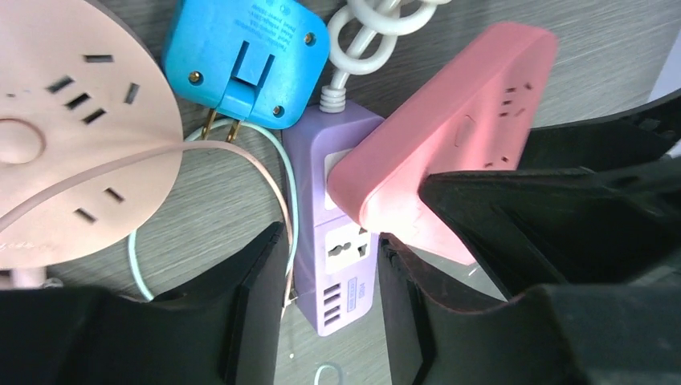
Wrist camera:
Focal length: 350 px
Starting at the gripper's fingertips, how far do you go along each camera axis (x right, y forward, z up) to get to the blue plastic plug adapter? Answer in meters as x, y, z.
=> (-0.036, -0.005, 0.078)
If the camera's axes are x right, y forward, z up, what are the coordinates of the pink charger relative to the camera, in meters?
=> (0.055, 0.164, 0.031)
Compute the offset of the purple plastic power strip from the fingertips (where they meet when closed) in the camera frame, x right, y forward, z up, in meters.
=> (-0.001, 0.069, -0.029)
